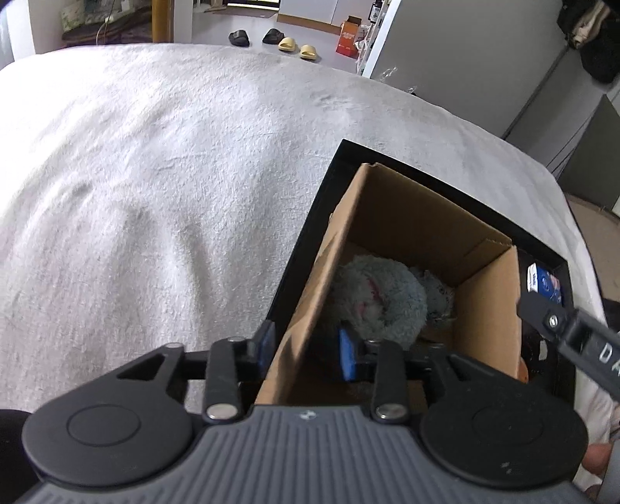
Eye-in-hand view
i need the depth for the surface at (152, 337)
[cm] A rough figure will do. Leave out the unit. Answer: 20
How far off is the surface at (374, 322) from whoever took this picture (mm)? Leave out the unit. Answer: 171
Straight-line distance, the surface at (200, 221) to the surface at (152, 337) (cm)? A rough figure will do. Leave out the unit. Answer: 11
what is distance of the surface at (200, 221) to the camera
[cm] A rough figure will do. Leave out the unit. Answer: 26
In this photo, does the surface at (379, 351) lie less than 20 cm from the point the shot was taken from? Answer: yes
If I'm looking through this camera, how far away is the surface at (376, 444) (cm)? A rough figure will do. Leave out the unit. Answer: 5
